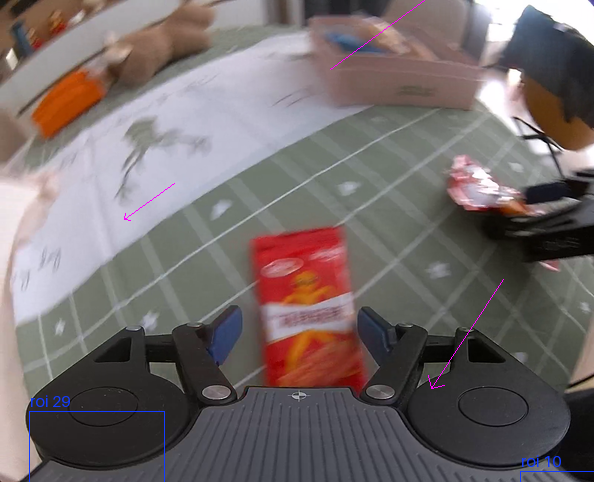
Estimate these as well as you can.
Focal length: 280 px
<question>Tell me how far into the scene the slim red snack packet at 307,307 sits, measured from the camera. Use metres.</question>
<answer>0.167</answer>
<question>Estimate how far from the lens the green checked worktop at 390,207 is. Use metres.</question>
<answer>0.216</answer>
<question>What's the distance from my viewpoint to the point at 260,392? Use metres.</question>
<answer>0.061</answer>
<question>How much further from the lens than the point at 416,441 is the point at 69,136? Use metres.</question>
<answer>0.290</answer>
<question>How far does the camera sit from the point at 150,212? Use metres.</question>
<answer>0.227</answer>
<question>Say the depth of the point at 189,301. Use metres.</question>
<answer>0.184</answer>
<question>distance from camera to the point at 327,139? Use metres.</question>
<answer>0.261</answer>
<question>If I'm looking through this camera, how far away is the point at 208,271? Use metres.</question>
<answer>0.196</answer>
